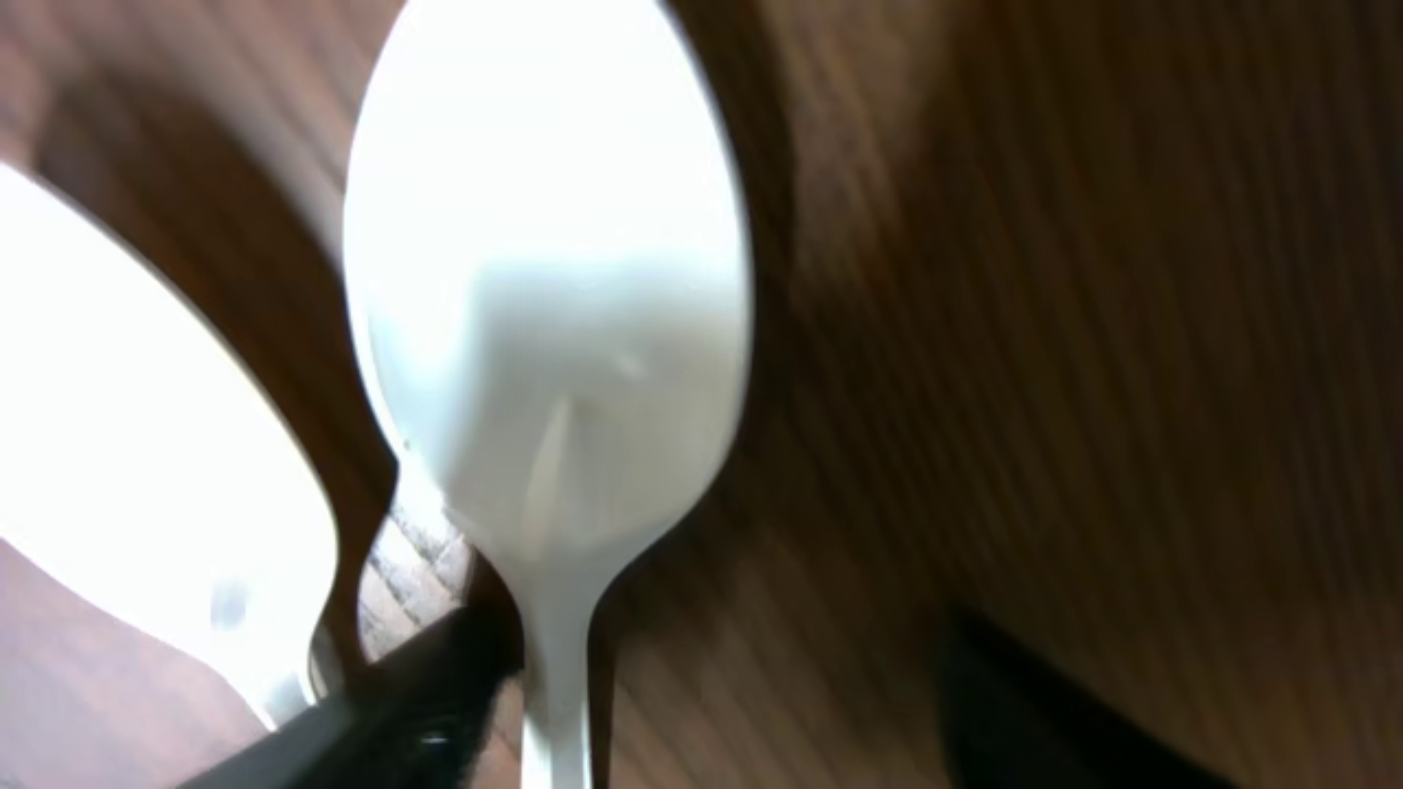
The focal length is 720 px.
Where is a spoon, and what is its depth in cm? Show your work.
Position in the image: (549, 244)
Edges: (369, 394), (742, 394)
Span in pixels = 742 - 369 = 373 px
Actual span ≈ 3.7 cm
Depth = focal length * actual span / span in pixels = 720 * 3.7 / 373 = 7.1 cm
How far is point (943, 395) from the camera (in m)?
0.082
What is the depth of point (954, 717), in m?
0.088
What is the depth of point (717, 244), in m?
0.066
